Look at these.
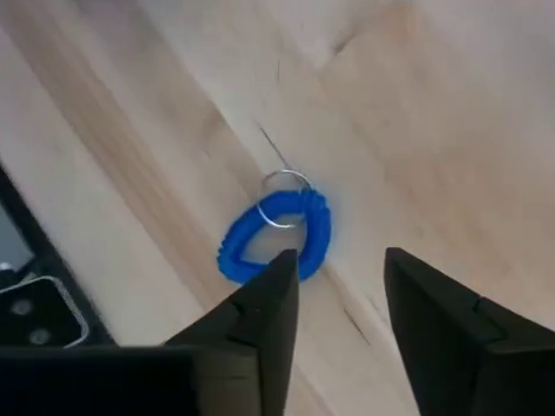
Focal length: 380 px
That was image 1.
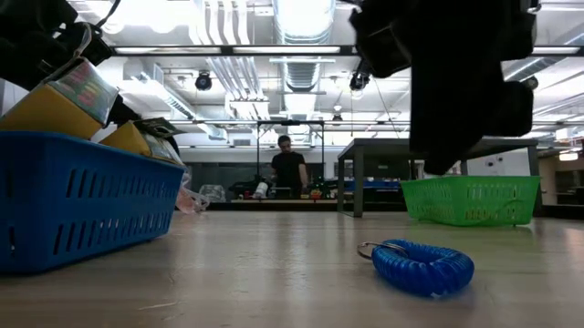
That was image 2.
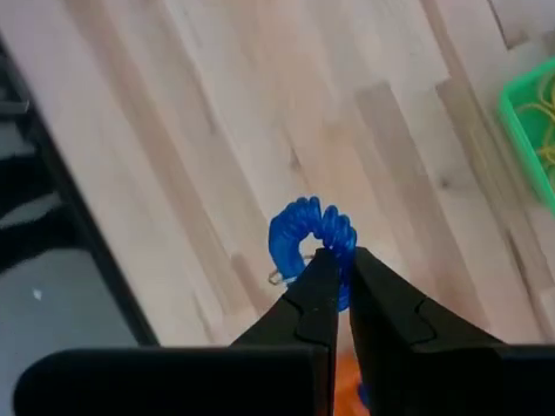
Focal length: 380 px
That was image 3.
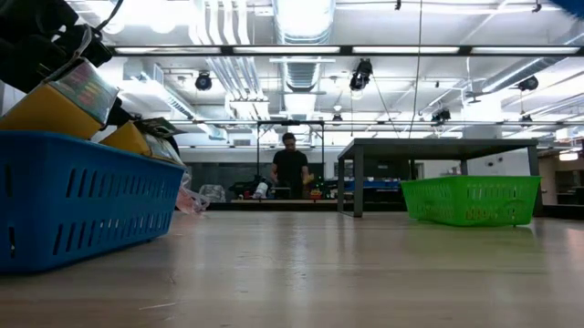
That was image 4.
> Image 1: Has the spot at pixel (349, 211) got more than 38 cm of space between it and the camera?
no
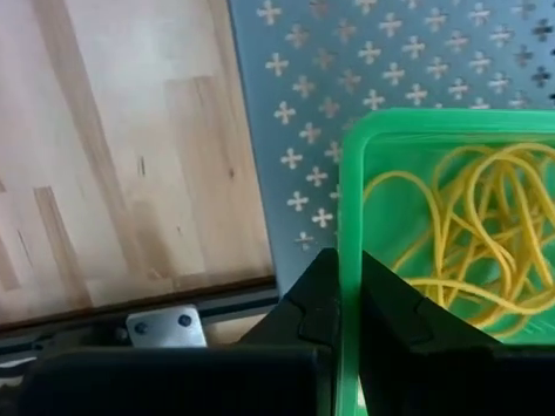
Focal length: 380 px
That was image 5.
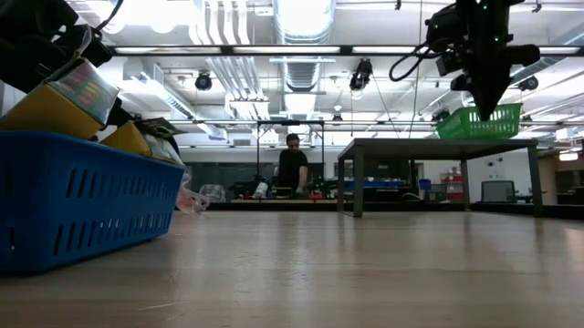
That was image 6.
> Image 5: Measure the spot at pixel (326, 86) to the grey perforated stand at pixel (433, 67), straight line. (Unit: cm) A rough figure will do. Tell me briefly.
I'd say 4 cm.
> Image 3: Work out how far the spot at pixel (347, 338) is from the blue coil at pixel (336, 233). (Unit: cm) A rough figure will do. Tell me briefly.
Best guess: 23 cm.
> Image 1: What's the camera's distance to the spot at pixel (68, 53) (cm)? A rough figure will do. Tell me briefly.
23 cm or so.
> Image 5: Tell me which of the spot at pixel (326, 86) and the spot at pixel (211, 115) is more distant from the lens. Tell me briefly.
It would be the spot at pixel (211, 115).
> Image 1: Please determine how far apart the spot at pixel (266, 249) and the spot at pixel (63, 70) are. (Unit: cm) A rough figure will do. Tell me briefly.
It's about 16 cm.
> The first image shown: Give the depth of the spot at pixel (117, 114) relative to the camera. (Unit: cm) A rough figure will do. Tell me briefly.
It's roughly 22 cm from the lens.
